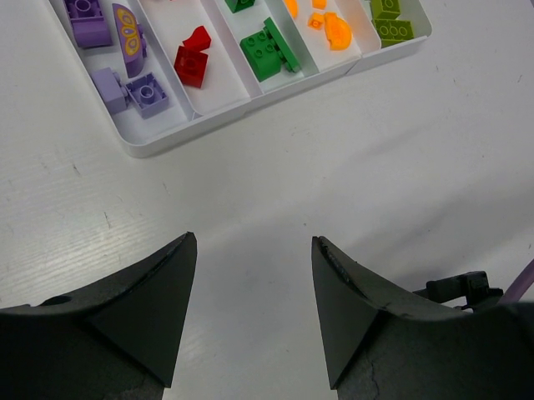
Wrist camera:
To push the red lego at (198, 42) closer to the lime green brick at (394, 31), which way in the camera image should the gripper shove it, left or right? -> Right.
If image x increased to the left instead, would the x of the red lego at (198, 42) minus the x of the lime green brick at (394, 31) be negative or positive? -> Positive.
